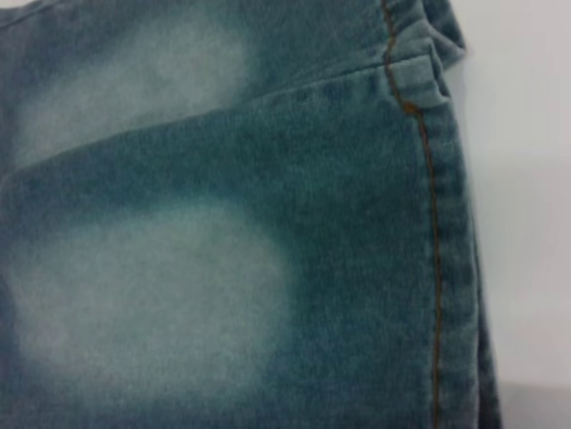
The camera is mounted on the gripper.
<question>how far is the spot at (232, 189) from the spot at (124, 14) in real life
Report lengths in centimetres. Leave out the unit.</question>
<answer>14.6</answer>
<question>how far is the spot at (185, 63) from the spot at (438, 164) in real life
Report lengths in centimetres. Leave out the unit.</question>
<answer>15.4</answer>
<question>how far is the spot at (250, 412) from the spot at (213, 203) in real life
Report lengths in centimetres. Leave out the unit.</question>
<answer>9.5</answer>
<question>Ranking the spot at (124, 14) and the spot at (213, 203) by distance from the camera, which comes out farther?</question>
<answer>spot at (124, 14)</answer>
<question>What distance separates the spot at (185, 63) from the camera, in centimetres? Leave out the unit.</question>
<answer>29.3</answer>
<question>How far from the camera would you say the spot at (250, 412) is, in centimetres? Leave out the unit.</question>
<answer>23.2</answer>
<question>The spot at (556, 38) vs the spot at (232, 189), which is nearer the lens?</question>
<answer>spot at (556, 38)</answer>
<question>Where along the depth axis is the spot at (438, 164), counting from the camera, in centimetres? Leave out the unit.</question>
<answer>21.0</answer>
